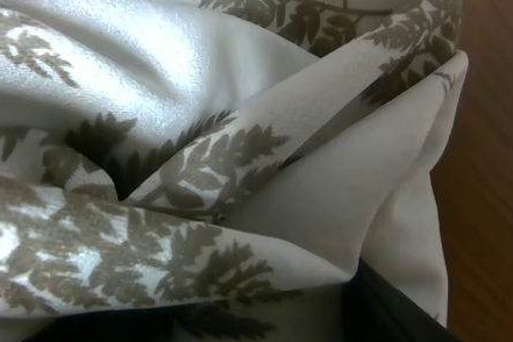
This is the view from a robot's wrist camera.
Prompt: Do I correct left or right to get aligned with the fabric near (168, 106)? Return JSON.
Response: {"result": "left"}

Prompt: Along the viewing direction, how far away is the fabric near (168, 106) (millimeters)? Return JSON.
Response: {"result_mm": 78}

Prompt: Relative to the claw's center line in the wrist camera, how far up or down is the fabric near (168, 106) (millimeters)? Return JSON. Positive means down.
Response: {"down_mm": -47}

